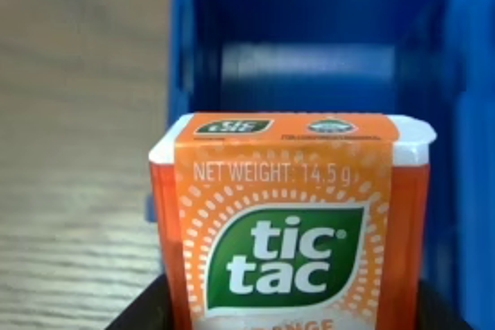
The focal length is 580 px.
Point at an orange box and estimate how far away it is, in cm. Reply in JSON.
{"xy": [287, 189], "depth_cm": 7.2}
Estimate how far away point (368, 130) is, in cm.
7.4
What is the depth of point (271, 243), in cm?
7.4
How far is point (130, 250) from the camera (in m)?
0.258
